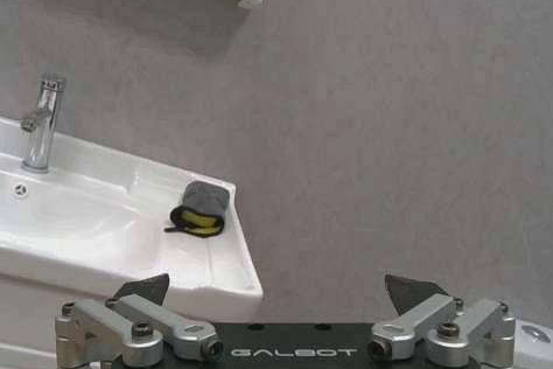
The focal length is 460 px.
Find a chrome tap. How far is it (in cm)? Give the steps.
Position in the image: (40, 122)
Edges: (29, 171), (49, 74)
Apparent size = sqrt((49 - 29)**2 + (171 - 74)**2) = 99 px
Real size ~ 19.2 cm
Depth = focal length * real size / apparent size = 460 * 19.2 / 99 = 89.2 cm
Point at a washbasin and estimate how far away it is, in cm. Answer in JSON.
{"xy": [81, 227], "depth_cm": 83.0}
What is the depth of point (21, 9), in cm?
86.3
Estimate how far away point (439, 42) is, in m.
0.979
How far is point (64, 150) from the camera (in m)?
0.918
